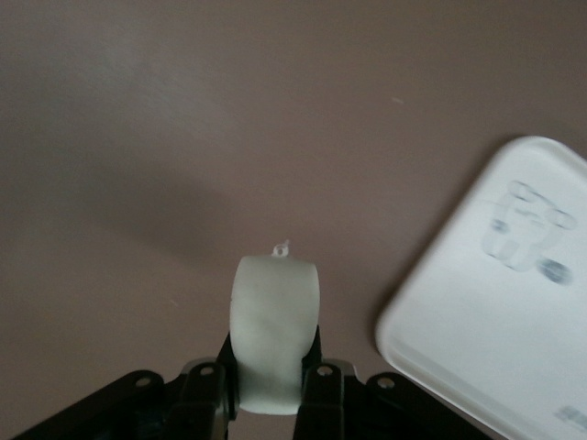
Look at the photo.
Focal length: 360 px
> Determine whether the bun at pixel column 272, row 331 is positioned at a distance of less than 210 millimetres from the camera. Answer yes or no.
Yes.
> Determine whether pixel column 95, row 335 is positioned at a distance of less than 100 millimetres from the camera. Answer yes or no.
No.
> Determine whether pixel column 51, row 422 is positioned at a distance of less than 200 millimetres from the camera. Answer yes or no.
Yes.
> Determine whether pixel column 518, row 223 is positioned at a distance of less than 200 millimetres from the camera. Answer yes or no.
No.
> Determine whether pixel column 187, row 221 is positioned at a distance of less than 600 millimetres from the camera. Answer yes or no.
Yes.
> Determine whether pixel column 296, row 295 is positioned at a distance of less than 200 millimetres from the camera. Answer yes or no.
Yes.
